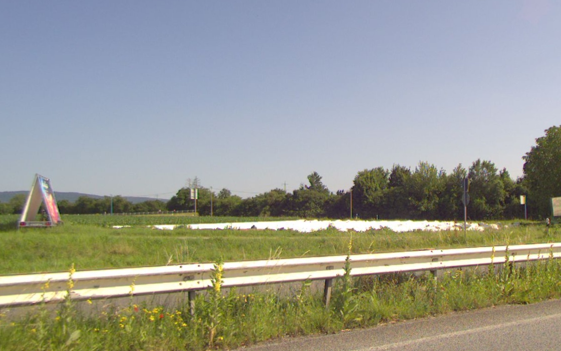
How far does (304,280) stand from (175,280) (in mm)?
1698

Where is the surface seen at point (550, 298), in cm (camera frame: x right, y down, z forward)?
(414, 181, 708)

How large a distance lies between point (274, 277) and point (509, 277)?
12.9ft

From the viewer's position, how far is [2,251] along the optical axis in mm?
16907

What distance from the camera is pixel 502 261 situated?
740 cm

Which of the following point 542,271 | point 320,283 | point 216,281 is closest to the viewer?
point 216,281

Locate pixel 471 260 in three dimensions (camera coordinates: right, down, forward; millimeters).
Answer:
(3292, 1410, 8152)

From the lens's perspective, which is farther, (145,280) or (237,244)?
(237,244)

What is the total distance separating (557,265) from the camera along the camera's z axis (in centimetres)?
862

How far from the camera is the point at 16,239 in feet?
58.2

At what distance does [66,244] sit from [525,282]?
15358 mm

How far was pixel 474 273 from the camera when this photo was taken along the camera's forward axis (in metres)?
8.61

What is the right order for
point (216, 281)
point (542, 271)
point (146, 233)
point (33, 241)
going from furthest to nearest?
point (146, 233), point (33, 241), point (542, 271), point (216, 281)

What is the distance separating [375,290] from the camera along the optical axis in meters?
7.27

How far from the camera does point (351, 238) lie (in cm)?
2052

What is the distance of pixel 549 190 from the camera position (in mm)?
45660

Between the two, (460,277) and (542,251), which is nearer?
(460,277)

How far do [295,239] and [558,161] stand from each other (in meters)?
37.0

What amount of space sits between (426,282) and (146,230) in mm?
18211

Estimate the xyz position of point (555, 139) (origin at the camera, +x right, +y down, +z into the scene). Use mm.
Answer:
(26425, -3421, 44939)

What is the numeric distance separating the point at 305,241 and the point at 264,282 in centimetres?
1352

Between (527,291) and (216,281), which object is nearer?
(216,281)

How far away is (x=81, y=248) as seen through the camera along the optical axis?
17748 mm
